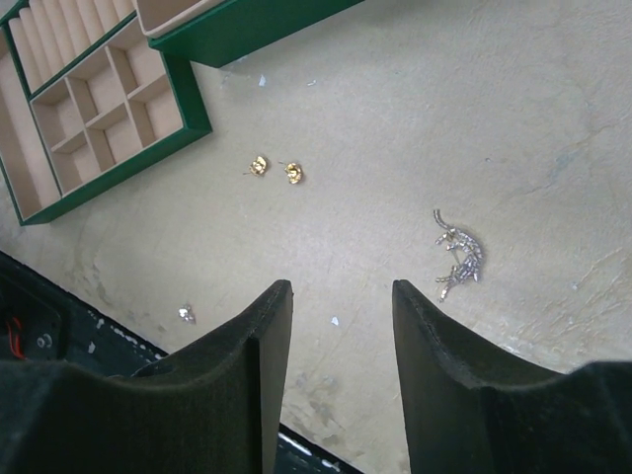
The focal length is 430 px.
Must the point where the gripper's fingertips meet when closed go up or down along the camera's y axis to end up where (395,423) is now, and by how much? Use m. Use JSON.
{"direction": "down", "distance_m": 0.104}

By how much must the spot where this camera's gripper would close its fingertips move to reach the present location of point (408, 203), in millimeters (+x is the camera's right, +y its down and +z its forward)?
(46, -37, 102)

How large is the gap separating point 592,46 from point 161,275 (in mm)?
327

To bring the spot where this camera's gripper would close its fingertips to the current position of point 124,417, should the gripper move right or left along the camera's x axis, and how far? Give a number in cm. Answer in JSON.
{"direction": "left", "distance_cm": 2.9}

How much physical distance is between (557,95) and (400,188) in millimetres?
94

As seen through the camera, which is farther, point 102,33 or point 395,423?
point 102,33

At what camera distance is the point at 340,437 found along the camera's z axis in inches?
11.71

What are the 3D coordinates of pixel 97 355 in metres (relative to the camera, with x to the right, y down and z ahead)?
(-0.200, 0.109, 0.403)

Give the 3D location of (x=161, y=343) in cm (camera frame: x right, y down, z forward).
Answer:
(-12.9, 8.9, 36.8)

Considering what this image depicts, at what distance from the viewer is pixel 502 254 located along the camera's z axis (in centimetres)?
23.0

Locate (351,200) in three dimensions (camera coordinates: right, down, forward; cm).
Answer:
(2.2, -2.2, 26.8)

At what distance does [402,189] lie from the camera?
251 mm

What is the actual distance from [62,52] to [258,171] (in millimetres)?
188

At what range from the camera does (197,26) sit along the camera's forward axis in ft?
0.781

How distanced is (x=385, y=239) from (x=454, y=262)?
43mm

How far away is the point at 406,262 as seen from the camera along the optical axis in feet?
0.841

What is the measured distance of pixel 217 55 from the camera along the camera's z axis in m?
0.279

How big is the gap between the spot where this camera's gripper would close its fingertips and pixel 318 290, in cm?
14.1

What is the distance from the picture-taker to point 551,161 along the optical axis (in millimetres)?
212

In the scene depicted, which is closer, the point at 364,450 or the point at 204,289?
the point at 364,450

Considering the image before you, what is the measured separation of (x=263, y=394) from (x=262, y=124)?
0.224m

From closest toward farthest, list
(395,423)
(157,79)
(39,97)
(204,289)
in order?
(395,423), (157,79), (204,289), (39,97)

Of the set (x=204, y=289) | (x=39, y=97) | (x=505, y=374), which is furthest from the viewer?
(x=39, y=97)

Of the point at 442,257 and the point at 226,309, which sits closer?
the point at 442,257

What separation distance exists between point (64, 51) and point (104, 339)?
9.45 inches

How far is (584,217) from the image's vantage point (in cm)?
20.8

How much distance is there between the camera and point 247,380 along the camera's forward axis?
3.22 inches
